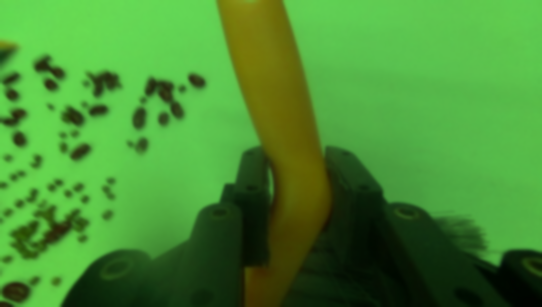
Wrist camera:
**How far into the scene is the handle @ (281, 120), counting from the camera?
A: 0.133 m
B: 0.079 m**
B

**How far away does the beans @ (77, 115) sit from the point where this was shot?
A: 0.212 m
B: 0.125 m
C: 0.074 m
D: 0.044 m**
A

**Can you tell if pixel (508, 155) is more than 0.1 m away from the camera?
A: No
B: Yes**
B

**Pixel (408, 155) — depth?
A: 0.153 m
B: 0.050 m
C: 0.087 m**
A

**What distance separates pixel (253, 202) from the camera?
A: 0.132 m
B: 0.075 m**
B

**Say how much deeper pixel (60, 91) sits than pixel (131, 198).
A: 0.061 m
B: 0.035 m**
A

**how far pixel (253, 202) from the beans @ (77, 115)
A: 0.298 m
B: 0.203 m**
B

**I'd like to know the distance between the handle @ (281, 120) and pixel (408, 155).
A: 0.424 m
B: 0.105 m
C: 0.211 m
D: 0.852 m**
B

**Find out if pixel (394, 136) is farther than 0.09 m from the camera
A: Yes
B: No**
A

